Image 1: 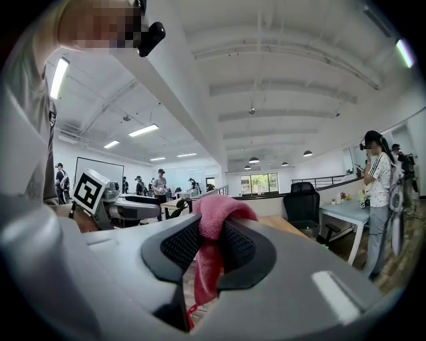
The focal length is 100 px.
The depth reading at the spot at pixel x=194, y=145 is 6.08 metres.
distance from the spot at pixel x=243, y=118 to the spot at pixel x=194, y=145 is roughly 3.44 metres
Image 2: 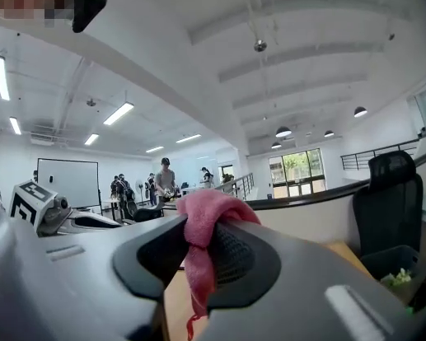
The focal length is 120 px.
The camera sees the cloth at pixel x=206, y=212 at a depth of 0.10 metres.
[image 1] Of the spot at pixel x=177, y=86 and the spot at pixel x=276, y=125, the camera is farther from the spot at pixel x=276, y=125.
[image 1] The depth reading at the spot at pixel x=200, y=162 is 6.57 metres.
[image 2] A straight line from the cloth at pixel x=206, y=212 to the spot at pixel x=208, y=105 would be 2.42 metres long.
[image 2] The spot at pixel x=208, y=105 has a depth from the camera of 2.16 metres.
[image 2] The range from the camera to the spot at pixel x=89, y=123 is 3.22 metres.
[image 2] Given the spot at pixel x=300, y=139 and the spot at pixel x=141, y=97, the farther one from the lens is the spot at pixel x=300, y=139.
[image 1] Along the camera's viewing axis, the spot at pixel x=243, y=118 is 3.67 metres out.
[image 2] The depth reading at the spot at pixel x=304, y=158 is 5.92 metres.
